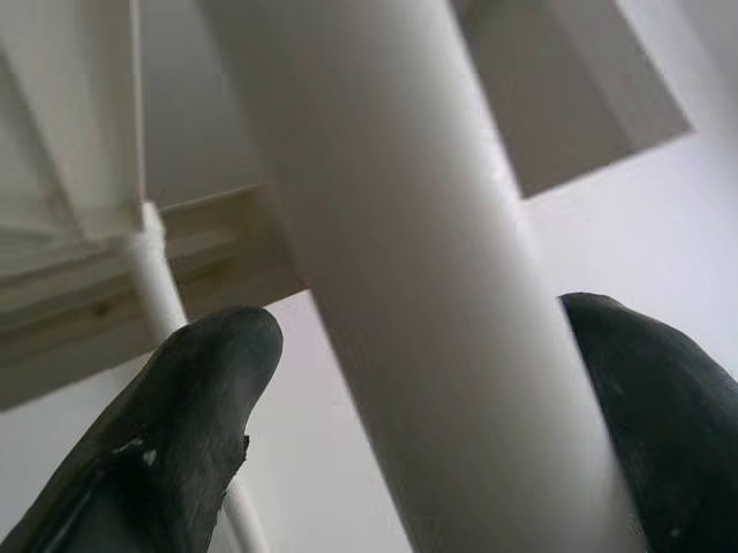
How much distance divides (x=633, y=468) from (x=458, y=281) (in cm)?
3.6

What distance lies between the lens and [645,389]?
65mm

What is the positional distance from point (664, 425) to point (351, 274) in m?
0.046

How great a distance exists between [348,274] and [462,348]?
17mm

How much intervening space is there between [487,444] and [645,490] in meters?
0.023

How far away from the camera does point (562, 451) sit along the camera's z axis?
61 millimetres

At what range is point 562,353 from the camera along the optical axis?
66 millimetres

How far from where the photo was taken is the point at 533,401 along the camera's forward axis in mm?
61

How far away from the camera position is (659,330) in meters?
0.070

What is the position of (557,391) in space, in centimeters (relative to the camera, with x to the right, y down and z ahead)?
(2.5, 1.6, 6.3)

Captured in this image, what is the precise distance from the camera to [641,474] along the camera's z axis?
63 mm

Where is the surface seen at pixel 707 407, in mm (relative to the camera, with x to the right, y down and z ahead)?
(42, 17, 59)

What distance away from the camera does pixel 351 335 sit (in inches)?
2.55

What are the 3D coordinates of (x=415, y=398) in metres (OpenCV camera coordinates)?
(0.006, 0.017, 0.061)

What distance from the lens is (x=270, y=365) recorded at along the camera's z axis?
0.098 meters

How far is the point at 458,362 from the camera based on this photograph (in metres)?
0.059

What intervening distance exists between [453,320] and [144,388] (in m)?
0.044

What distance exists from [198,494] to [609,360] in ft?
0.204
